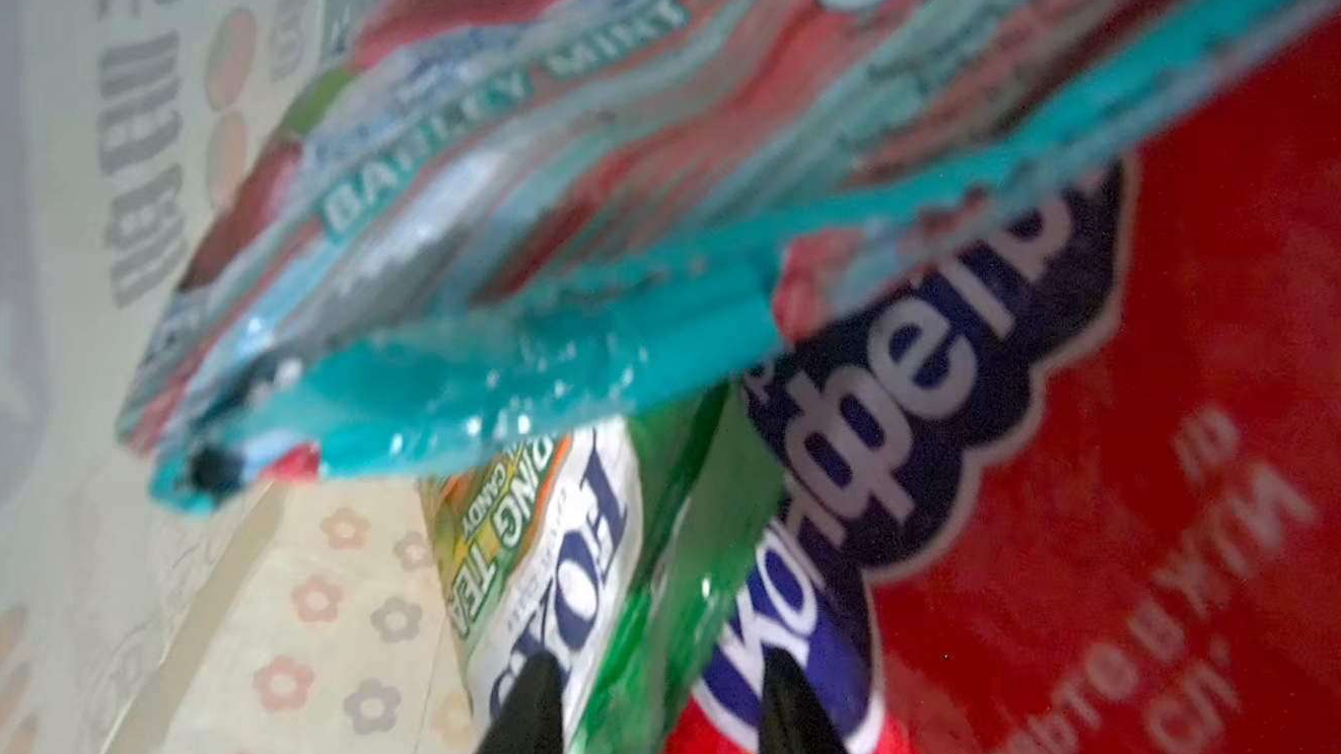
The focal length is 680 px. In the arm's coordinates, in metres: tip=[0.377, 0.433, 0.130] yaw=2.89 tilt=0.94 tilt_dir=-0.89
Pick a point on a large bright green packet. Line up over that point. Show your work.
Large bright green packet: pixel (601, 535)
Going straight down, the gripper lands at: (798, 607)
Error right in the picture ≈ -0.026 m
Error up in the picture ≈ 0.011 m
Picture right, in the arm's axes = (cos(yaw), sin(yaw)) = (cos(2.89), sin(2.89)) = (-0.969, 0.249)
Picture up, in the arm's axes = (-sin(yaw), cos(yaw)) = (-0.249, -0.969)
Move = error right * picture right + error up * picture up = -0.026 * (-0.969, 0.249) + 0.011 * (-0.249, -0.969) = (0.022, -0.017) m
Target = tip + move = (0.377, 0.433) + (0.022, -0.017) = (0.399, 0.416) m
Length of the move = sqrt(0.022^2 + (-0.017)^2) = 0.028 m
Lined up to begin with (within 0.02 m)? 0.028 >= 0.02, so no
